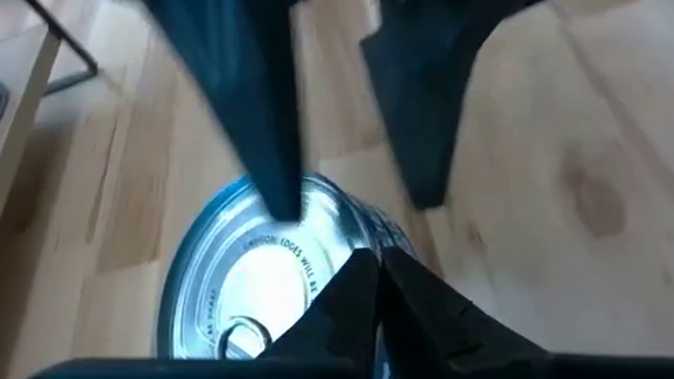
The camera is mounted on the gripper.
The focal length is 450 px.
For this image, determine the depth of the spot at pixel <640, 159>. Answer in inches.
I'd estimate 7.0 in.

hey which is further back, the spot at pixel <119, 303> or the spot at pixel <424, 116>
The spot at pixel <119, 303> sits farther back.

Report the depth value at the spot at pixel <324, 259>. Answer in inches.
Close to 4.6 in.

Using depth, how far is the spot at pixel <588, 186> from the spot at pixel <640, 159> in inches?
Estimated: 0.9 in.

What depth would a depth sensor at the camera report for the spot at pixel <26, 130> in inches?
Looks like 10.2 in.

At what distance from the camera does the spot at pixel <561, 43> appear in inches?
Roughly 8.8 in from the viewpoint.

